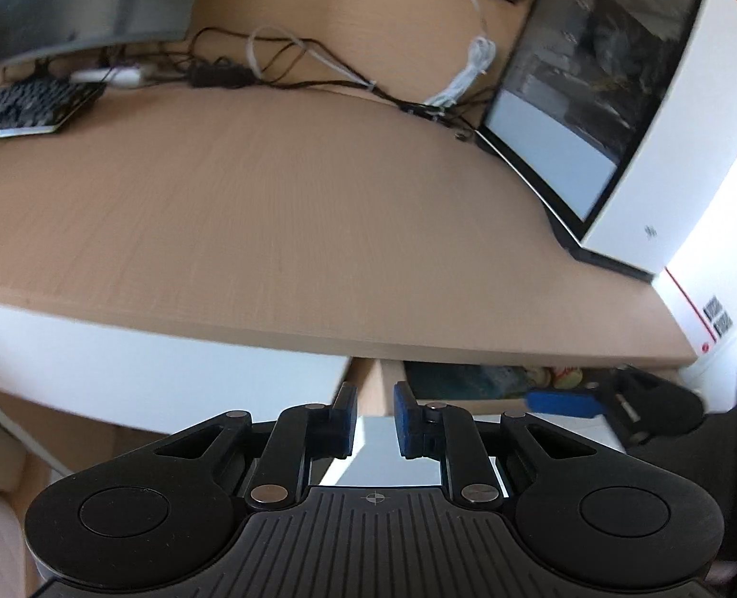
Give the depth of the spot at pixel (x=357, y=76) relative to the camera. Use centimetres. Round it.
In this image, the depth of the spot at pixel (x=357, y=76) is roughly 57 cm.

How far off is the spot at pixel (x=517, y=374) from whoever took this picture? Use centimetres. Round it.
In camera coordinates, the spot at pixel (x=517, y=374) has a depth of 27 cm.

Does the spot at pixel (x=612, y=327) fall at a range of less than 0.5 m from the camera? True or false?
true

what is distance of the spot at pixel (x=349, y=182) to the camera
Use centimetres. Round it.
Along the camera's viewing axis, the spot at pixel (x=349, y=182) is 34 cm out.

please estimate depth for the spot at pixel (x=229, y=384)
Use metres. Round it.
The z-distance from the camera to the spot at pixel (x=229, y=384) is 0.25 m.

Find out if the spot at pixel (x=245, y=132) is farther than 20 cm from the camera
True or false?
true

